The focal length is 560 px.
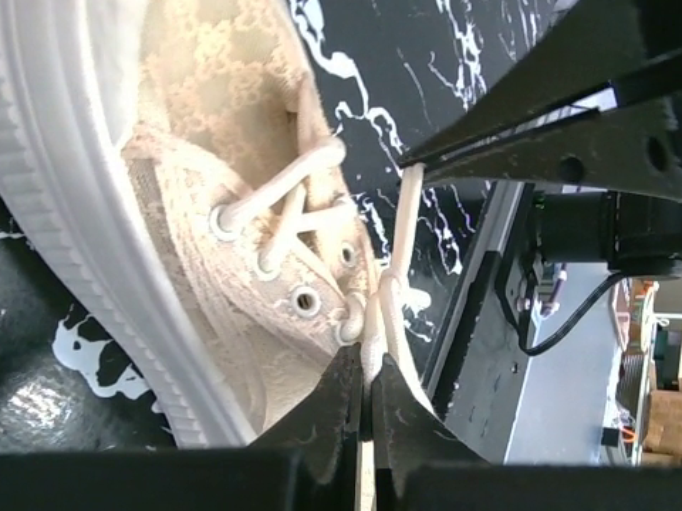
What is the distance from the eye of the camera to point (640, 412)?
132.79 inches

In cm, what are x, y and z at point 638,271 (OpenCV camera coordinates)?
(23.7, 1.3, 42.5)

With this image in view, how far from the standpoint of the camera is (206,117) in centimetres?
15.0

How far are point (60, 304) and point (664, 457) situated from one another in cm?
390.0

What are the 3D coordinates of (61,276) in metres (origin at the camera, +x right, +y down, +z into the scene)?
(-0.069, 0.005, 0.141)

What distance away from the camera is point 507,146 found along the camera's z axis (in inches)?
6.35

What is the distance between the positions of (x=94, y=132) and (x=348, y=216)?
7.7 centimetres

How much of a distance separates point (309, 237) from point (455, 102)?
0.254 m

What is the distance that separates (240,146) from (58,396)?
0.289 ft

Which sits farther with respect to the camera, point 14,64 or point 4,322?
point 4,322

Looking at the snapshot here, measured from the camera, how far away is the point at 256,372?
0.152 m

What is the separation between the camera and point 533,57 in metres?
0.143

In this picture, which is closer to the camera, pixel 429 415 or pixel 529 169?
pixel 429 415

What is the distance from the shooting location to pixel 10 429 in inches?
5.91

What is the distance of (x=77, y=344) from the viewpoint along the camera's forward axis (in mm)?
165

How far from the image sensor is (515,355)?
1.507 feet

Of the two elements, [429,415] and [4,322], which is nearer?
[429,415]
